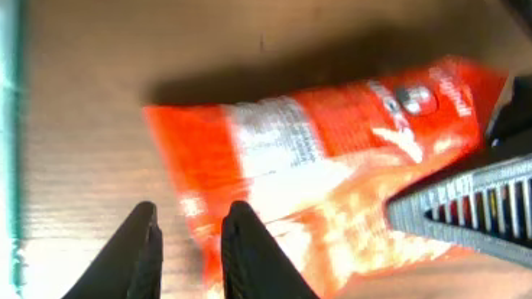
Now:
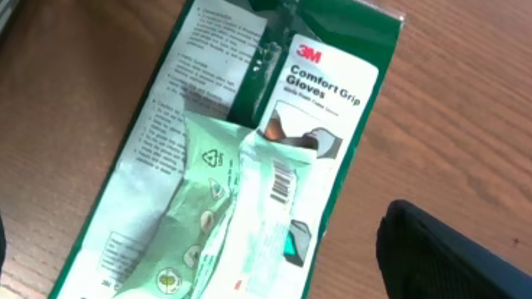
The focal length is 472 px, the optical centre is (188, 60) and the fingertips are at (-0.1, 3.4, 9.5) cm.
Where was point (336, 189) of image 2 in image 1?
[19, 50]
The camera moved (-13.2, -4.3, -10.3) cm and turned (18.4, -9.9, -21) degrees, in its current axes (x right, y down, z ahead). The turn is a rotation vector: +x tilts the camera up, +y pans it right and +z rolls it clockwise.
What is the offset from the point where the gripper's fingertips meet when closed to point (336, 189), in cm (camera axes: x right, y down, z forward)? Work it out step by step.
Same point in image 1: (19, 50)
Lens distortion: small
Corrected for the turn = (19, 50) rotated by (-18.4, 9.9, 21) degrees = (89, 154)
Shift in x = 89 - 336 = -247 px
Pixels from centre = 89 - 188 = -99 px
Depth = (focal length × move right - pixels from centre × move ahead) / shift = (472 × (-13.2) - (-99) × (-10.3)) / (-247) = (-6230.4 - 1019.7) / (-247) = -7250.1 / (-247) = 29.4 cm
Right of the camera = (x - centre x) × depth / focal length = (336 - 188) × 29.4 / 472 = 9.2 cm
Down from the camera = (y - centre y) × depth / focal length = (189 - 60) × 29.4 / 472 = 8.0 cm
Offset = (right, down, depth) - fingertips = (9.2, 8.0, 29.4) - (-0.1, 3.4, 9.5) = (9.3, 4.6, 19.9) cm
Would the fingertips close on that exact spot? no
